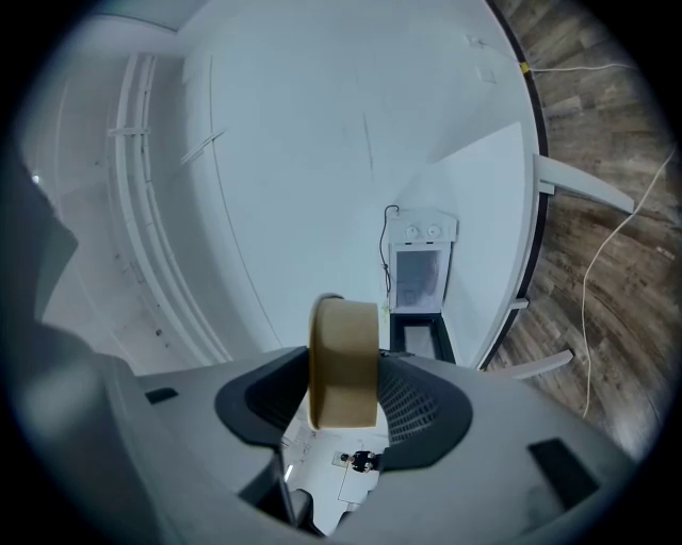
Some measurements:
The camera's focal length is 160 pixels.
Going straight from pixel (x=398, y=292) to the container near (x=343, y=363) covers 726 mm.
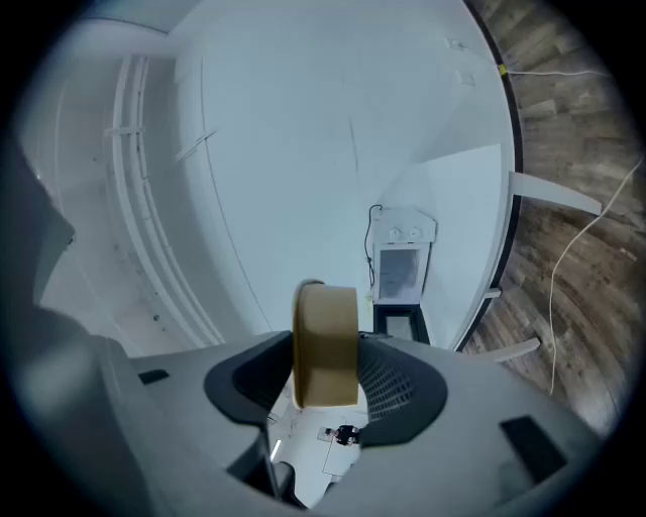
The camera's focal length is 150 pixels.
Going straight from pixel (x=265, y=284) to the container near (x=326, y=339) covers 1555 mm.
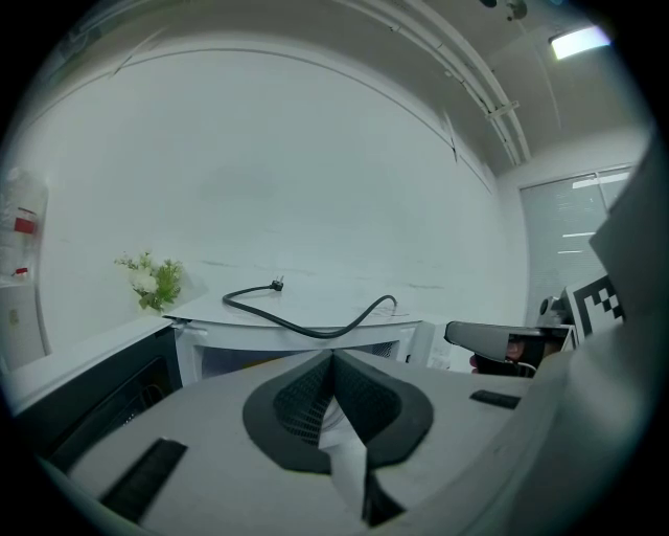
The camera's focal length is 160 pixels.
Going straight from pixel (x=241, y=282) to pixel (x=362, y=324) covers 377 mm.
